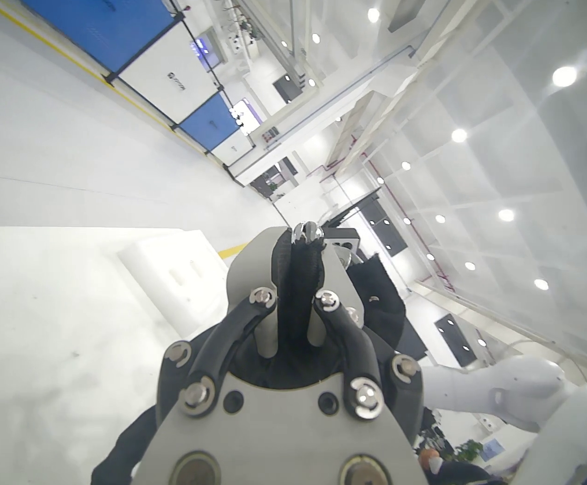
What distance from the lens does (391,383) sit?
0.227ft

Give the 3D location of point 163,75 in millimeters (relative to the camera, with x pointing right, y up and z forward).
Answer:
(-1746, 2249, 2802)

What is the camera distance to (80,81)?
180.9cm

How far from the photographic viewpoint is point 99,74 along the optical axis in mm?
2269

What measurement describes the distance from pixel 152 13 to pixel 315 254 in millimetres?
3453

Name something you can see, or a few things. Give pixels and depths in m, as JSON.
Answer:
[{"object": "white foam block", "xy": [168, 275], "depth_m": 0.413}]

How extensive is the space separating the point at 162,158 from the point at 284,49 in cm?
413.1

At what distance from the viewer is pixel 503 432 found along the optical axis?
374.7 centimetres

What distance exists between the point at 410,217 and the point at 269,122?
4590mm

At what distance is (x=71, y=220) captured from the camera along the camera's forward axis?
3.308 feet

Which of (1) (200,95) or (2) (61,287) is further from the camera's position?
(1) (200,95)

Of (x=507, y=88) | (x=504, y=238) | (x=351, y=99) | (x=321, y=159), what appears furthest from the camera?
(x=321, y=159)

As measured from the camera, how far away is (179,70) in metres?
2.866

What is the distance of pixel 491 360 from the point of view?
5.444 m

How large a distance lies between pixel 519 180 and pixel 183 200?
448.6 cm

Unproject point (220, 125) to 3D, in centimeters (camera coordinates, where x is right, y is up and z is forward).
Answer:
(-136.1, 219.3, 405.9)

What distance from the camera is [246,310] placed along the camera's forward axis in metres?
0.084

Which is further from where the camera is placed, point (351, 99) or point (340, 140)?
point (340, 140)
